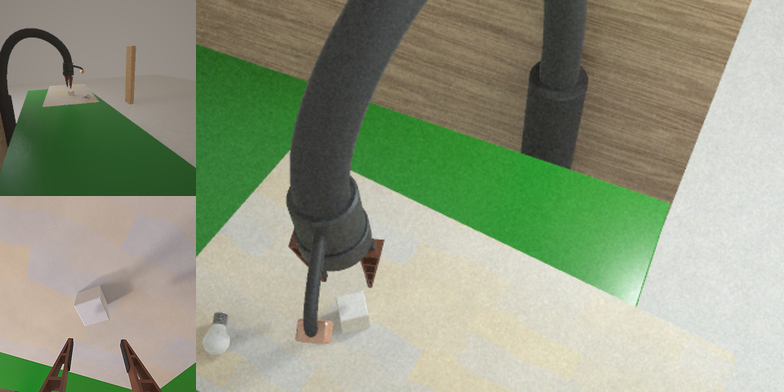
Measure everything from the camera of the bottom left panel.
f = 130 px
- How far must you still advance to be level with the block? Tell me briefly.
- 2.8cm in the pointing direction.
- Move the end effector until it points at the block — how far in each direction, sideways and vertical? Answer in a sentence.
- Shift it 0.5cm to the left and 2.7cm up.
